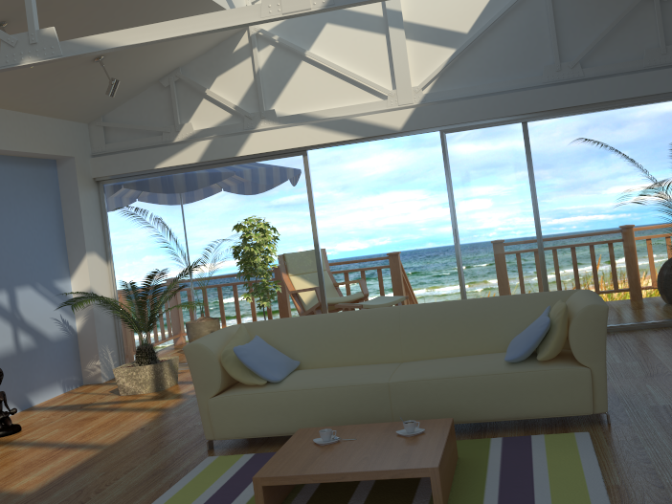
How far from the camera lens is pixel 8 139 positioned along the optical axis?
7.06m

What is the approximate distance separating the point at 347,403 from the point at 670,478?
1.78 meters

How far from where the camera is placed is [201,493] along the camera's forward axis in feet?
13.9

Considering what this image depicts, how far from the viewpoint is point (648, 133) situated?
7366 millimetres

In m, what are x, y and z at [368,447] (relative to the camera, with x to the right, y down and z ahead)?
(0.15, 0.89, 3.93)

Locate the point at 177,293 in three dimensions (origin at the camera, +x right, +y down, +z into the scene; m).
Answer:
(-1.57, 0.41, 8.42)

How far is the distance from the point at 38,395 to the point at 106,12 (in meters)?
3.40

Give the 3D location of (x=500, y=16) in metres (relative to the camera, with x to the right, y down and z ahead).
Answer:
(1.47, -2.11, 7.56)

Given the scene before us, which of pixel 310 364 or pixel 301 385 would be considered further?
pixel 310 364

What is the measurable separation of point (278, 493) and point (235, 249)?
411 cm

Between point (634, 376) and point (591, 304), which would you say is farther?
point (634, 376)

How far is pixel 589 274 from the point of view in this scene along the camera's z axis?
7.55 meters

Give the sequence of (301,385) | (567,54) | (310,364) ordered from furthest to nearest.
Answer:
(567,54)
(310,364)
(301,385)

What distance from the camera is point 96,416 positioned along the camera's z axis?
21.5 ft

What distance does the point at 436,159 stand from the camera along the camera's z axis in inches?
564

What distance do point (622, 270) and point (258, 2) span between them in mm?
4172

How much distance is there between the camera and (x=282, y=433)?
492 centimetres

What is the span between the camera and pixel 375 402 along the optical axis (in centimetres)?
479

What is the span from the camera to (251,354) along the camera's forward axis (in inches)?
201

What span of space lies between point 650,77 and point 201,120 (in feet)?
13.6

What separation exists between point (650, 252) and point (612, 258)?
0.32 m

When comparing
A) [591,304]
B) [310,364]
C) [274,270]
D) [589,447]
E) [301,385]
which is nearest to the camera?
[589,447]

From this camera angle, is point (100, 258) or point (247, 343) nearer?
point (247, 343)
